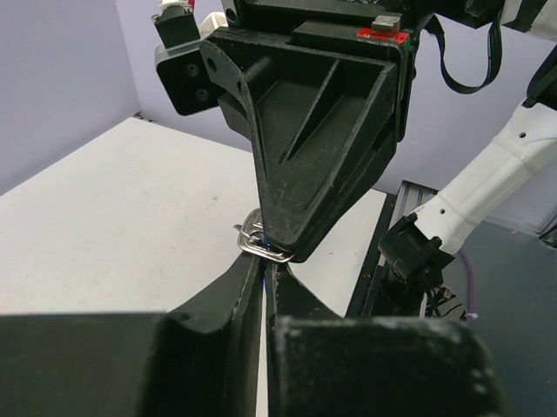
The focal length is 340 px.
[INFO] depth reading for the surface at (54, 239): 59.6 centimetres
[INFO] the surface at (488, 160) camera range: 39.8 centimetres
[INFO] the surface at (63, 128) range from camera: 78.1 centimetres
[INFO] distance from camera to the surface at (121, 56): 85.2 centimetres
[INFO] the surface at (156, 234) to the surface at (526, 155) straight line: 55.8 centimetres
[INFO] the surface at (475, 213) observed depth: 40.9 centimetres
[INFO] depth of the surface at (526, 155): 37.3 centimetres
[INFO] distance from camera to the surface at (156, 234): 61.5 centimetres
